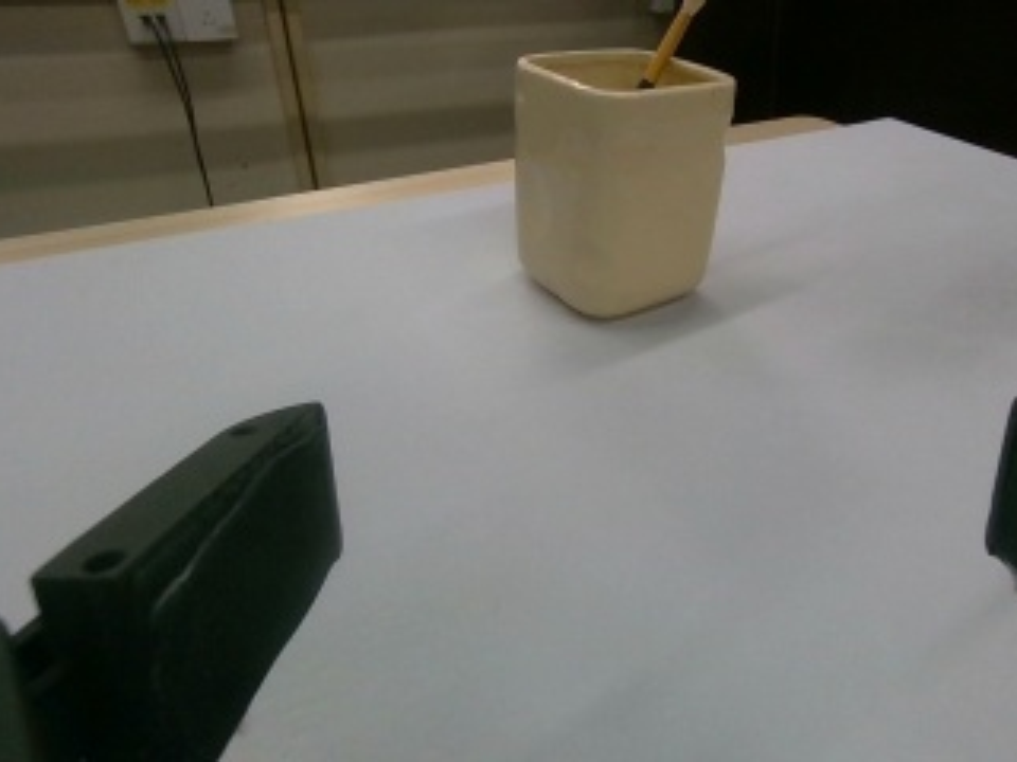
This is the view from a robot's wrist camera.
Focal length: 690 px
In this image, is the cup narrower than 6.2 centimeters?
no
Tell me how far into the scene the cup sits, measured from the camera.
about 29.4 centimeters
